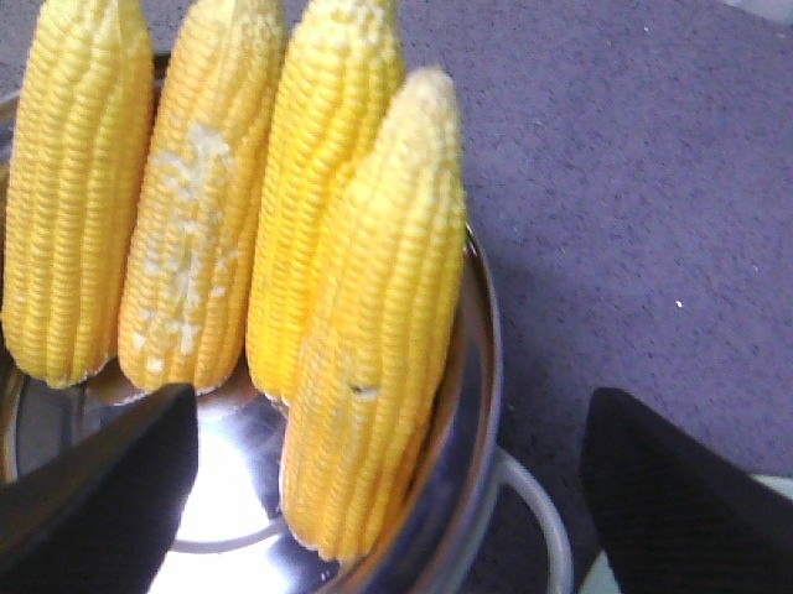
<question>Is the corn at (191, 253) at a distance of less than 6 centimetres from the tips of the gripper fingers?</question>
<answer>no</answer>
